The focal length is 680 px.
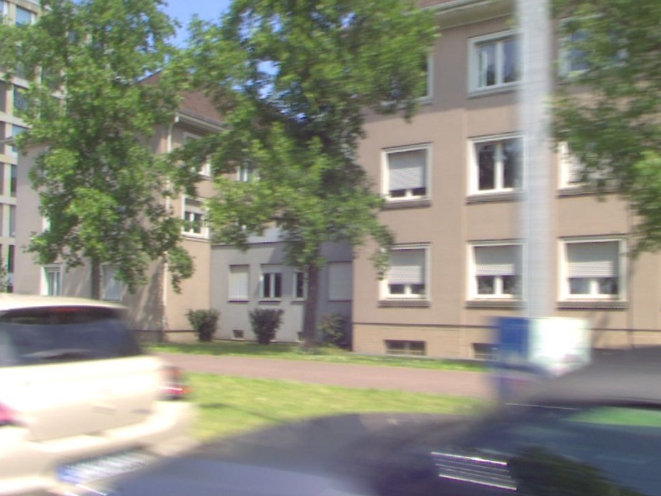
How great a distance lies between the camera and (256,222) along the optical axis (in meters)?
18.0

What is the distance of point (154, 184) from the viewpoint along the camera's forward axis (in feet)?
82.7

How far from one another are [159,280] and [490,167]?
15458mm

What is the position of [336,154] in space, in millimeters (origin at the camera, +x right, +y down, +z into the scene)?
(196, -2652, 20203)

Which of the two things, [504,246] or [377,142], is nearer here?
[504,246]

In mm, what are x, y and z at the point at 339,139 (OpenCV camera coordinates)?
(308, -3040, 19927)

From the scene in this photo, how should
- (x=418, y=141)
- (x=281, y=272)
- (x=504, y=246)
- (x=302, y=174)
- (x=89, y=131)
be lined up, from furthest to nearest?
(x=281, y=272)
(x=89, y=131)
(x=418, y=141)
(x=504, y=246)
(x=302, y=174)

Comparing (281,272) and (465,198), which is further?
(281,272)

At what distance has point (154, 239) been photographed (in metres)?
27.6

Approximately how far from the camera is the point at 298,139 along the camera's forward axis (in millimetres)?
21515

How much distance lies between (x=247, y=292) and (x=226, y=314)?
161 centimetres

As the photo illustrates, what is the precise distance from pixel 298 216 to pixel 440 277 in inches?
268

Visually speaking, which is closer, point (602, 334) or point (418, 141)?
point (602, 334)

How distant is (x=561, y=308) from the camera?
21.9 meters

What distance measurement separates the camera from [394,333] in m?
25.4

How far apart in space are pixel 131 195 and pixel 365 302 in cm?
1012

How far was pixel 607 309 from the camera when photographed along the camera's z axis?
21077mm

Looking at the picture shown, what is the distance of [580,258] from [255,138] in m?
11.1

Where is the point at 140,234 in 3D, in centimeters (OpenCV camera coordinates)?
(-744, -49, 2711)

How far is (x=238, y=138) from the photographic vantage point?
2051 cm

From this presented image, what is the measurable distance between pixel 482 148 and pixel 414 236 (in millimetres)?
4758

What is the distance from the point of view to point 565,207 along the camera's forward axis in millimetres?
22136

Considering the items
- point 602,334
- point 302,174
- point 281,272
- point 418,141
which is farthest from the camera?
point 281,272
